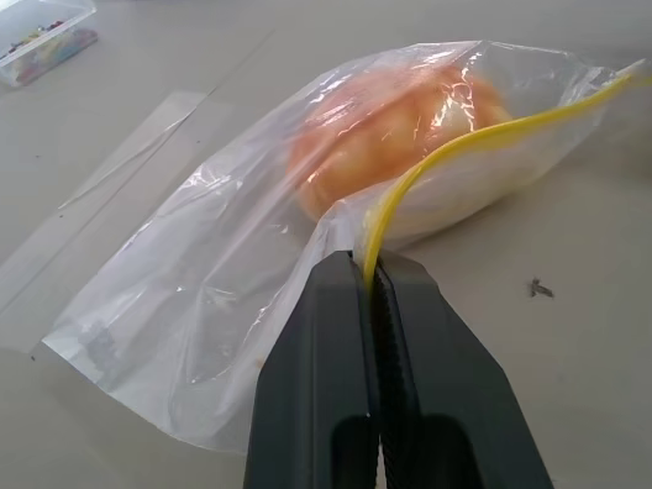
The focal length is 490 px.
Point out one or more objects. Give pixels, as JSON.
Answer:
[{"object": "clear plastic bag", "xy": [205, 288]}]

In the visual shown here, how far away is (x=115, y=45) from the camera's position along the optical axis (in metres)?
0.425

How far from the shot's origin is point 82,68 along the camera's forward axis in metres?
0.405

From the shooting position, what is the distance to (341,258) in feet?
0.290

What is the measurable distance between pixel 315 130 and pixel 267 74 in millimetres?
142

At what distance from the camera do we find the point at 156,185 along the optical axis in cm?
26.5

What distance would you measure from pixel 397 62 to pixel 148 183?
149 mm

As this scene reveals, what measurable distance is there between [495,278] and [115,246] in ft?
0.577

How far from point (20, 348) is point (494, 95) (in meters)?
0.225

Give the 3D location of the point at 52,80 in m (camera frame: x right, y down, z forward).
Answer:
(-0.234, -0.140, 0.402)

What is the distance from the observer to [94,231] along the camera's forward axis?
0.824 feet

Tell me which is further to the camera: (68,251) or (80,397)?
(68,251)

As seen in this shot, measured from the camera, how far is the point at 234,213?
21.2cm

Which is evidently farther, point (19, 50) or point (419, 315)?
point (19, 50)

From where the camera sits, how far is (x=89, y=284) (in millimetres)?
213

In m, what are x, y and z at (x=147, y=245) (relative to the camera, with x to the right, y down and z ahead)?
(-0.080, 0.000, 0.214)

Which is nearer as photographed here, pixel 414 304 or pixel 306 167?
pixel 414 304

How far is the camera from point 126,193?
26.8 centimetres
